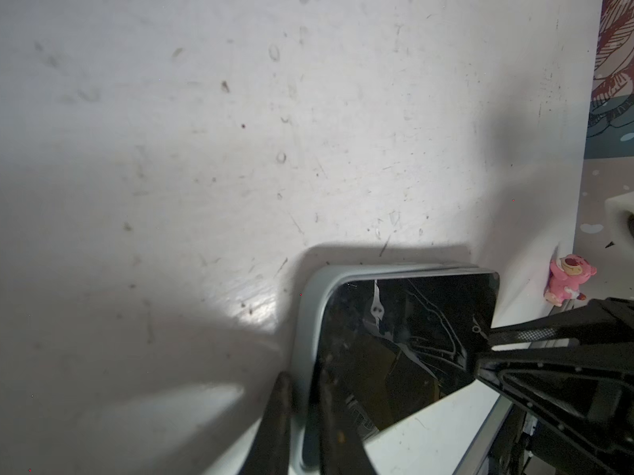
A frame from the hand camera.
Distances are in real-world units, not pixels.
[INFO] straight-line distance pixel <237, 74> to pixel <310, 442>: 11.6 cm
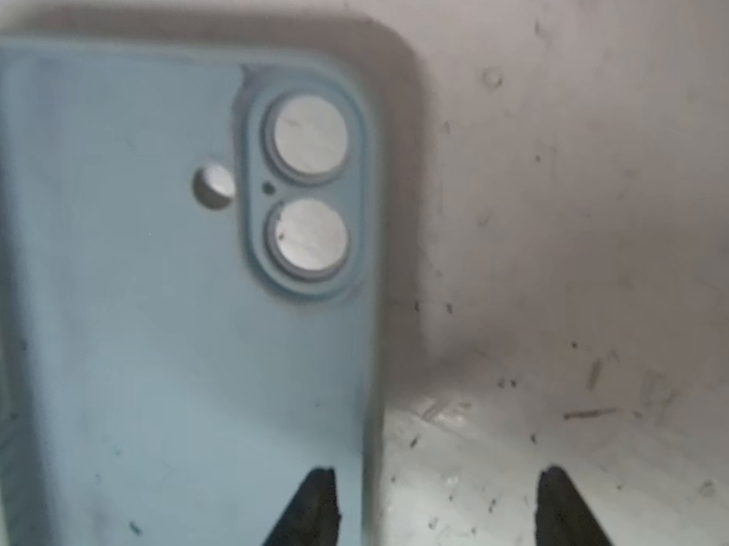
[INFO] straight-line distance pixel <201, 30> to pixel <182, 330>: 5.4 cm
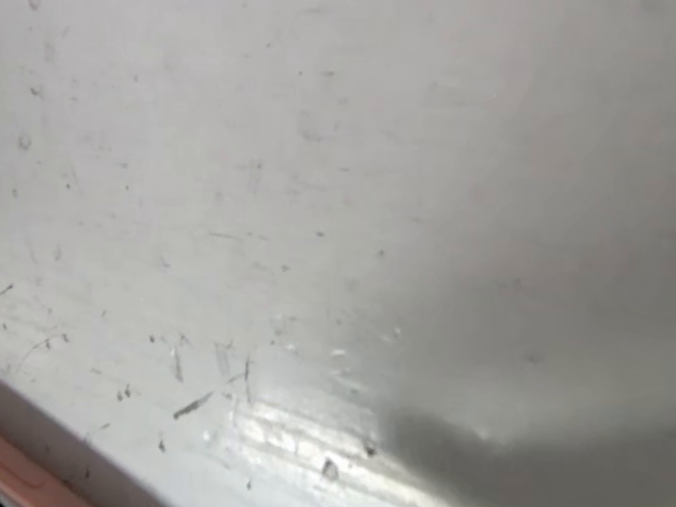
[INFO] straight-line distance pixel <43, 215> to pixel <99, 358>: 3.2 cm
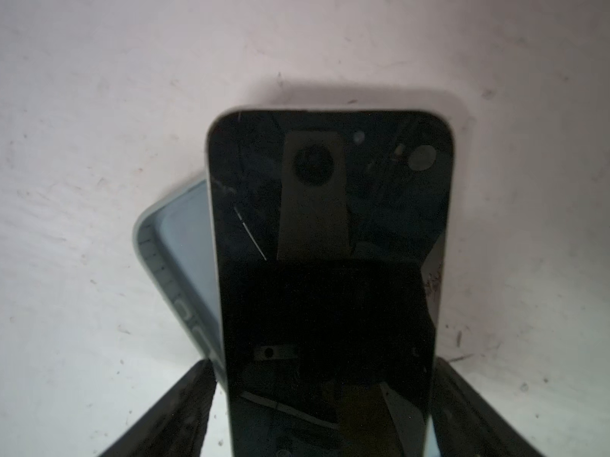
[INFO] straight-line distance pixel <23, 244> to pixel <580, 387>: 23.0 cm
